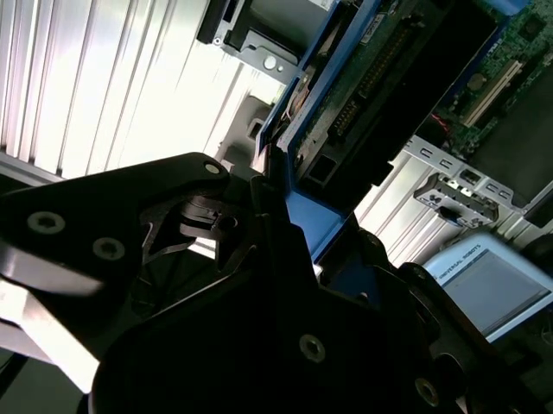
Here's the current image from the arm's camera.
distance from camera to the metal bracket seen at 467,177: 11.9 in
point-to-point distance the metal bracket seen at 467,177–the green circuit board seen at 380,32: 9.1 in
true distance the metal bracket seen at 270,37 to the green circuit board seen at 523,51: 12.7 in
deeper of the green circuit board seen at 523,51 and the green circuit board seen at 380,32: The green circuit board seen at 523,51
